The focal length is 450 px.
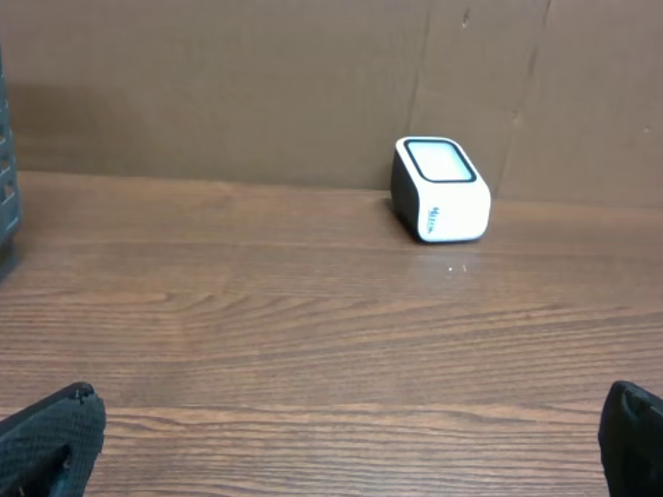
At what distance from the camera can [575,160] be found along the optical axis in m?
0.631

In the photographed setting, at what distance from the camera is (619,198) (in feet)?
2.175

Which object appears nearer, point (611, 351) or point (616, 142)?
point (611, 351)

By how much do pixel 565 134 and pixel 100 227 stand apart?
60.0cm

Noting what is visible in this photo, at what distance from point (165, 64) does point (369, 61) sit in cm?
25.1

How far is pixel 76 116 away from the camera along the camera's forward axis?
582mm

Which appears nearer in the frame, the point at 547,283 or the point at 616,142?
the point at 547,283

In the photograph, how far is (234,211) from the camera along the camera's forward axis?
0.539 metres

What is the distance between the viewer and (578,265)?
49.6 cm

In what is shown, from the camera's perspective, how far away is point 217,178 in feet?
2.051

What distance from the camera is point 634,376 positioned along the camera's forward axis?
0.351 meters

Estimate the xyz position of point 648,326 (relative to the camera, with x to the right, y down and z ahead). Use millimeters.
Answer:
(298, 73, 410)

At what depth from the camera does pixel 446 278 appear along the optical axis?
0.453 m

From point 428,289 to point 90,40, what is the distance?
48.9cm

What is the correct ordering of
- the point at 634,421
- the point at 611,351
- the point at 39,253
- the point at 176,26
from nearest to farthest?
the point at 634,421 < the point at 611,351 < the point at 39,253 < the point at 176,26

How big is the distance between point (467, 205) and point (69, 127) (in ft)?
1.680

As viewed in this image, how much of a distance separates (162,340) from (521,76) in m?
0.525

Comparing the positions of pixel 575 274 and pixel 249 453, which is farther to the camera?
pixel 575 274

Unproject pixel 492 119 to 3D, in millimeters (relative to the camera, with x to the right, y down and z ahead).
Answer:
(217, -174, 597)

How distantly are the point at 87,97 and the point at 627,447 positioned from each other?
649 millimetres

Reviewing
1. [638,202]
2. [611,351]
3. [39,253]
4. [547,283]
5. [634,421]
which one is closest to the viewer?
[634,421]

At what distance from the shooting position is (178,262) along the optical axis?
43.5cm

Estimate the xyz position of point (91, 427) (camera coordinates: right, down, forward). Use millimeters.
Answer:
(-49, 36, 91)
